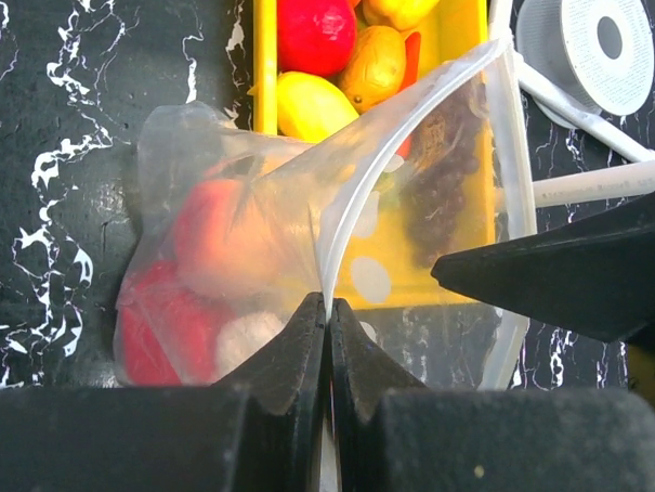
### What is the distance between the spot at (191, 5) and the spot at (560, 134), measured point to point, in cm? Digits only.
49

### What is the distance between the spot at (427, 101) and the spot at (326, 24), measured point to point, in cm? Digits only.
26

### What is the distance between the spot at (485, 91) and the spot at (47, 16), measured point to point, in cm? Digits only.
34

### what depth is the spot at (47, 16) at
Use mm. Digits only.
346

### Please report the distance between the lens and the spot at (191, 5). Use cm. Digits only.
40

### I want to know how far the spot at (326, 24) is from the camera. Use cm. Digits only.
38

